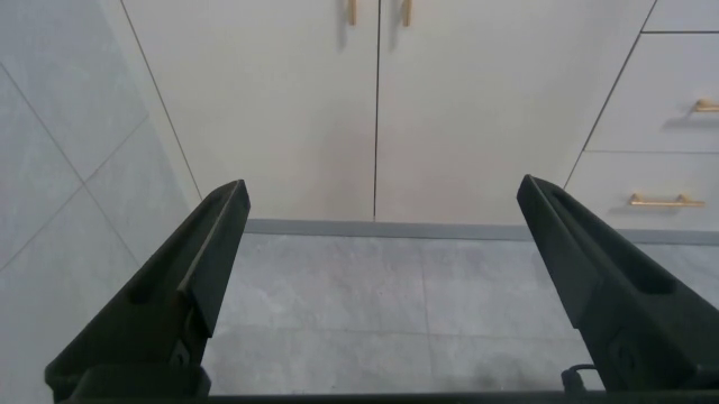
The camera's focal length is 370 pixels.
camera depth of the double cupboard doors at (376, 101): 68.1 cm
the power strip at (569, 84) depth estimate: power strip not visible
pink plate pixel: pink plate not found
